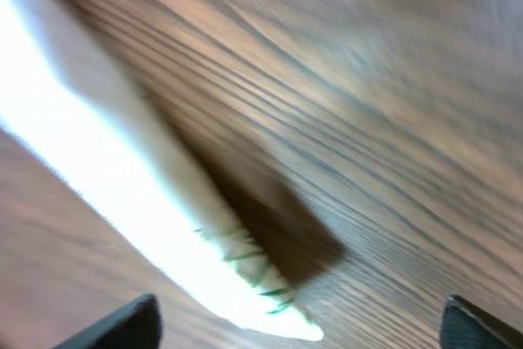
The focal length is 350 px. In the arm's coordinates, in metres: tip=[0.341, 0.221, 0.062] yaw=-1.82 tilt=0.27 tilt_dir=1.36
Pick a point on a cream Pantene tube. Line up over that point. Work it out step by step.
Cream Pantene tube: pixel (41, 75)
Spot straight below the gripper: (340, 202)
Error right in the picture ~ -0.121 m
Error up in the picture ~ 0.054 m
Picture right, in the arm's axes = (cos(yaw), sin(yaw)) = (cos(-1.82), sin(-1.82)) = (-0.247, -0.969)
Picture up, in the arm's axes = (-sin(yaw), cos(yaw)) = (0.969, -0.247)
Move = error right * picture right + error up * picture up = -0.121 * (-0.247, -0.969) + 0.054 * (0.969, -0.247) = (0.082, 0.104) m
Goal = tip + move = (0.341, 0.221) + (0.082, 0.104) = (0.423, 0.325) m
Length of the move = sqrt(0.082**2 + 0.104**2) = 0.132 m
Lined up before the move (within 0.02 m)? 0.132 >= 0.02, so no
